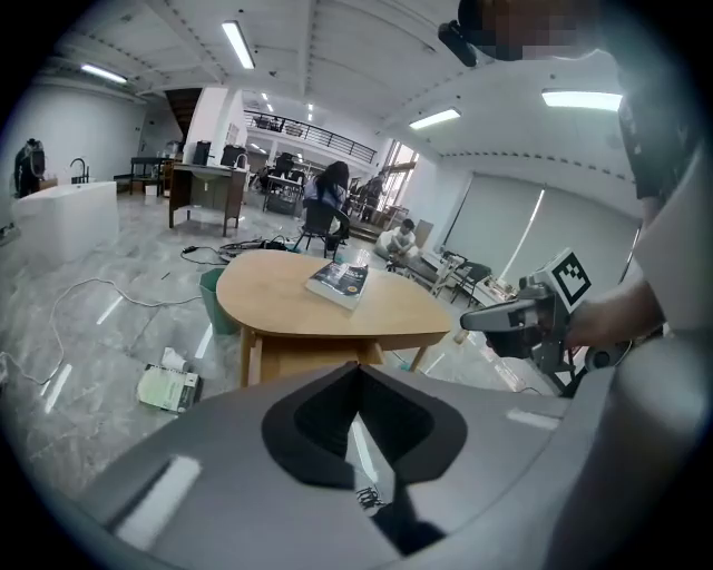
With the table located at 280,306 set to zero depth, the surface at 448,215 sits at ten feet.
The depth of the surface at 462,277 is eight feet.
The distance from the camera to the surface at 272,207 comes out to eleven feet.
